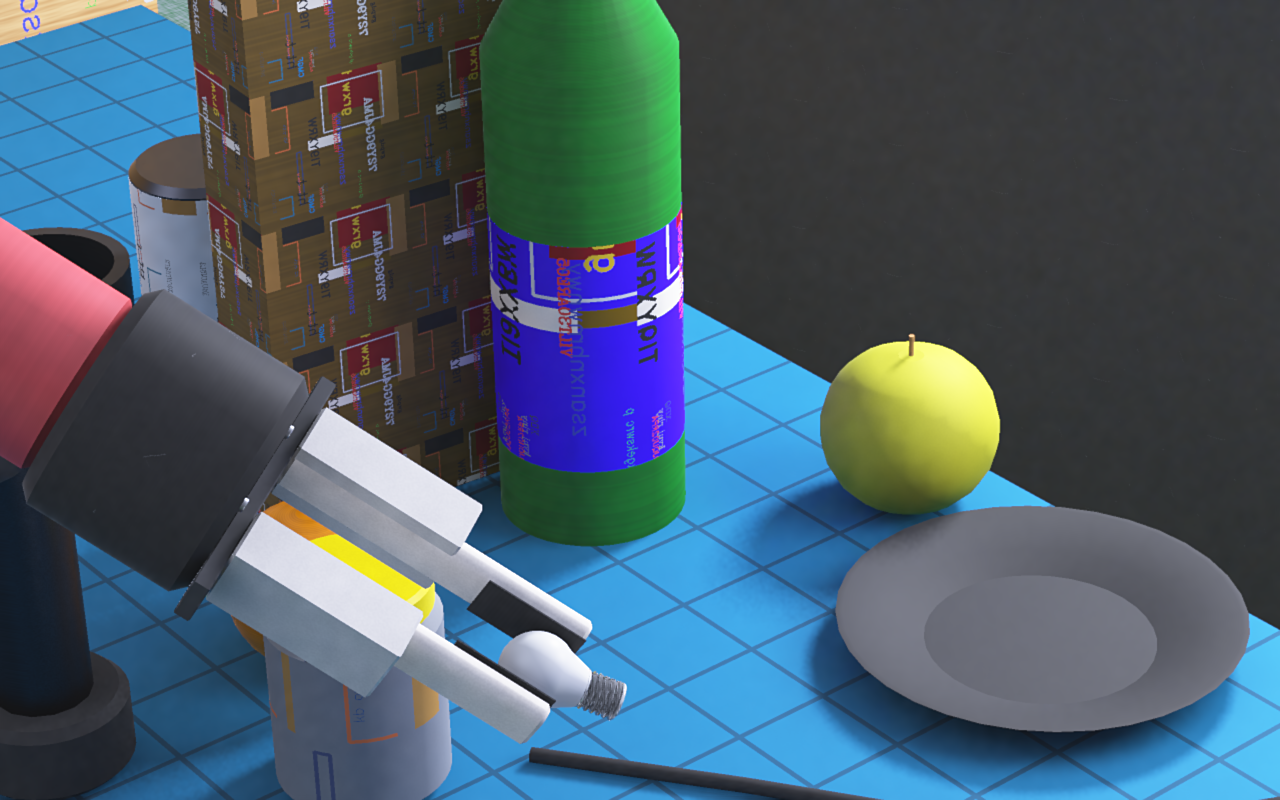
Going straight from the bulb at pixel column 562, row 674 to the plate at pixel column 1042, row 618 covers 1.3ft.
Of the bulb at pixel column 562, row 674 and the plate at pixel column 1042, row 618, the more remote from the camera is the plate.
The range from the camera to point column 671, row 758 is 4.3ft.
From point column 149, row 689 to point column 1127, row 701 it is 1.4ft.
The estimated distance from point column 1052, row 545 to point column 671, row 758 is 0.7ft.
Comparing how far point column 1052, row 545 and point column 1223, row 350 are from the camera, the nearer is point column 1052, row 545.
